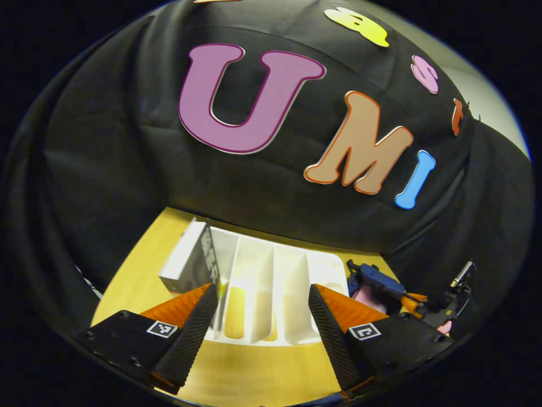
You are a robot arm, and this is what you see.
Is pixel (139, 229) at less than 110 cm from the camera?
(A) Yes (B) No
A
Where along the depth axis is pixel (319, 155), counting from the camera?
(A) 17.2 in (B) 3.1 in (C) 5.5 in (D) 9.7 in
A
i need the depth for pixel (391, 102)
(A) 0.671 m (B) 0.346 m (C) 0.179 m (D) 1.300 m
B
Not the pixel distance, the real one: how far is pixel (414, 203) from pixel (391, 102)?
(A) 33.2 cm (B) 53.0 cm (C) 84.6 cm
B
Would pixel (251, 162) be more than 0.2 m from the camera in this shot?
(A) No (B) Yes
B
